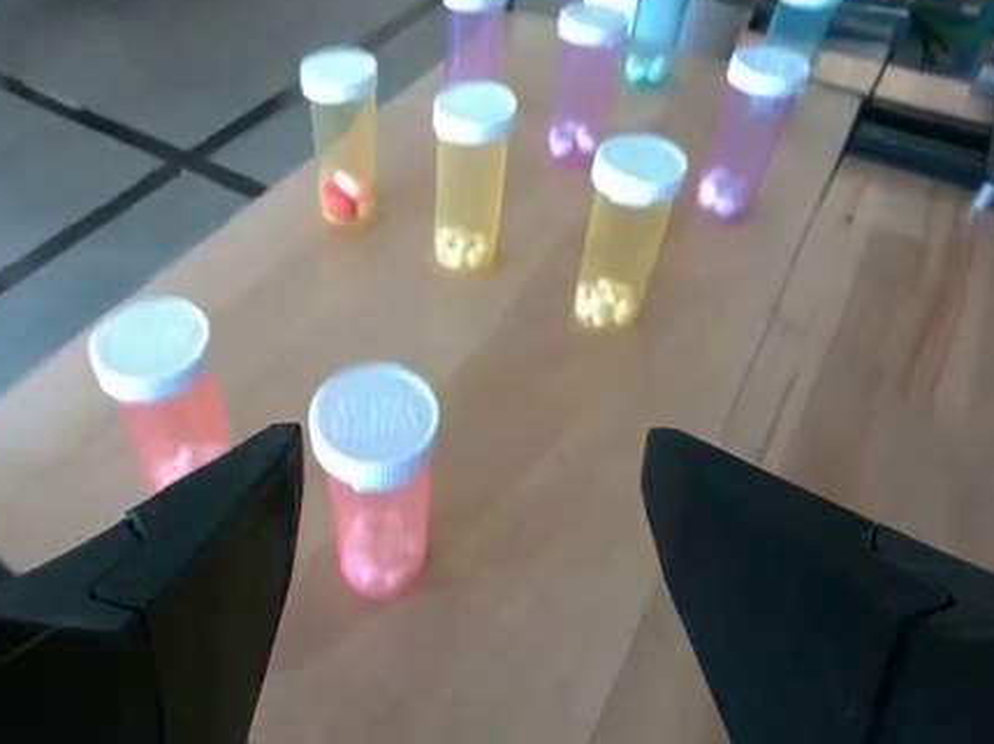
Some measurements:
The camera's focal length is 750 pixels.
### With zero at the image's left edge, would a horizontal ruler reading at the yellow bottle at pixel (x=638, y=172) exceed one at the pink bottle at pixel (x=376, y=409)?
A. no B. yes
B. yes

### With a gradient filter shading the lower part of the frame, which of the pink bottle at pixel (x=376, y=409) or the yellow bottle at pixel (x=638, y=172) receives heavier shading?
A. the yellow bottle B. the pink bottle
B. the pink bottle

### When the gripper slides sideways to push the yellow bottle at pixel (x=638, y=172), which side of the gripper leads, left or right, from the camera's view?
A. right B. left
A. right

